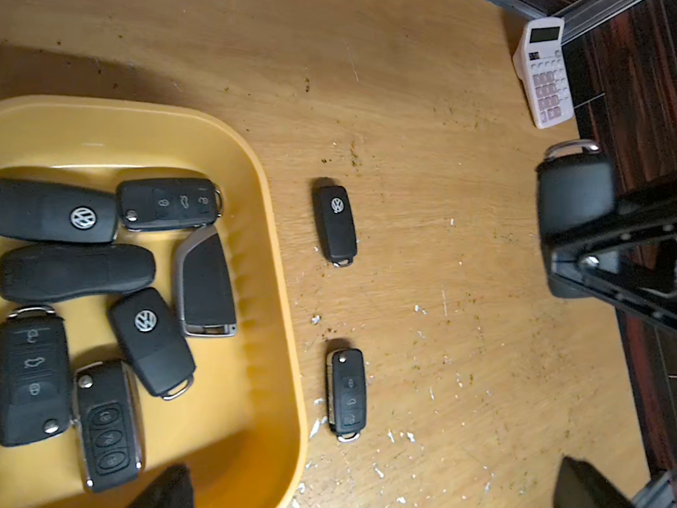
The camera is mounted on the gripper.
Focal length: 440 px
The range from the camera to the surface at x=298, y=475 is 29.0 centimetres.
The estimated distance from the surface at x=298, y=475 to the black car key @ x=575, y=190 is 23.0 centimetres.
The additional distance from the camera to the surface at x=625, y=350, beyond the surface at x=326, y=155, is 29.0 centimetres.
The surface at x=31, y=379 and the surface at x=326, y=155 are 27.7 centimetres apart.
